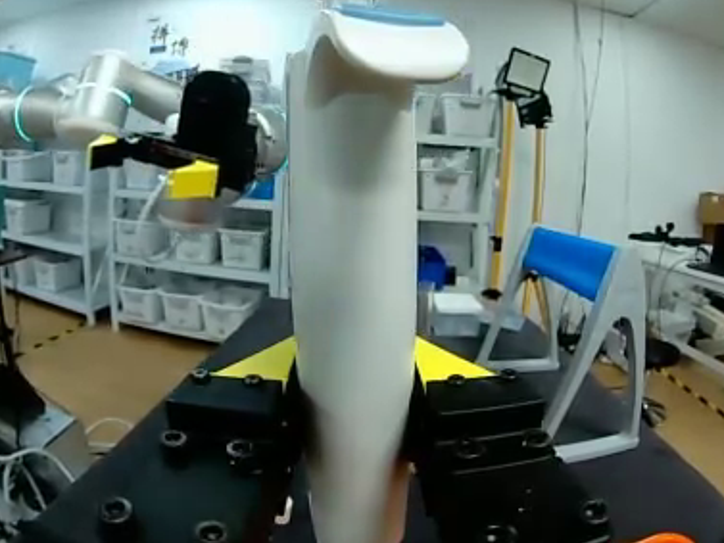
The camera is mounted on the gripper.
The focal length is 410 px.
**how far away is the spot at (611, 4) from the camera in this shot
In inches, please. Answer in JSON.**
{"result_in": 86.4}

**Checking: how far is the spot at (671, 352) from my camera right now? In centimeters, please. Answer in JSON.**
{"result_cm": 158.7}

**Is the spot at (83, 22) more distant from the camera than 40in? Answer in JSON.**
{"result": true}

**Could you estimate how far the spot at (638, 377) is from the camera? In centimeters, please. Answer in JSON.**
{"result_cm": 39.7}

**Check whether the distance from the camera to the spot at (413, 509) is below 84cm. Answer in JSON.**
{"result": true}

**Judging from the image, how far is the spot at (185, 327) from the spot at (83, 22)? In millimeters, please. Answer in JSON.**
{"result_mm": 2850}

